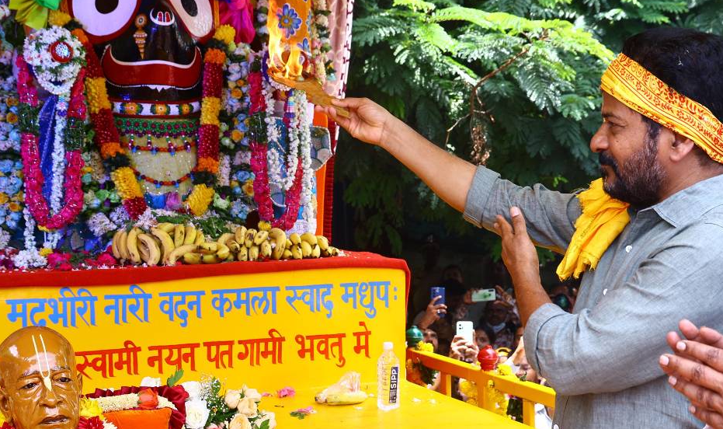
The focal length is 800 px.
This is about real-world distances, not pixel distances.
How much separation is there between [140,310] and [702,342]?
3025 mm

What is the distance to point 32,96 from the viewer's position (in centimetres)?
466

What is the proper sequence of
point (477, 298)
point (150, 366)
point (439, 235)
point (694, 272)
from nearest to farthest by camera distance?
point (694, 272), point (150, 366), point (477, 298), point (439, 235)

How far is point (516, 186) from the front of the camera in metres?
2.40

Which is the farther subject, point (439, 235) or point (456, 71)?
point (439, 235)

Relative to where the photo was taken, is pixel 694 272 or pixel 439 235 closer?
pixel 694 272

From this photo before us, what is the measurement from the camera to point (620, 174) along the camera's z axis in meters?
2.01

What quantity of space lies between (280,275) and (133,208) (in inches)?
44.3

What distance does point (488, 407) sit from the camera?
449 cm

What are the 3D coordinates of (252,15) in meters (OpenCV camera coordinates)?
(-0.74, -1.36, 5.47)

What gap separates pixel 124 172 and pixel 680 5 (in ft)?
16.4

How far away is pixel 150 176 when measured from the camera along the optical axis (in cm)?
504

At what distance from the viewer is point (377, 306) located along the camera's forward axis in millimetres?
4669

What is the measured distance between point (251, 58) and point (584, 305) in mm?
3715

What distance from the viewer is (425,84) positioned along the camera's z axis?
675 centimetres

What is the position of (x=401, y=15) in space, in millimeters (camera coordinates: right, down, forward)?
(326, -1638, 6591)

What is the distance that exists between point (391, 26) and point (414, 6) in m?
0.24

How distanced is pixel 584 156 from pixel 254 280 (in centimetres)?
353

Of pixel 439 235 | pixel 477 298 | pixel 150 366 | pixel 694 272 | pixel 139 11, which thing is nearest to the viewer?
pixel 694 272

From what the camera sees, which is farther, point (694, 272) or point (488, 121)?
point (488, 121)

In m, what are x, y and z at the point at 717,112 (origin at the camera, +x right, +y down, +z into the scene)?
(0.86, -0.25, 1.94)

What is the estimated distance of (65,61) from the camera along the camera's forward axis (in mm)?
4629

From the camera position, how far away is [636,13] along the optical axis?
23.7 feet
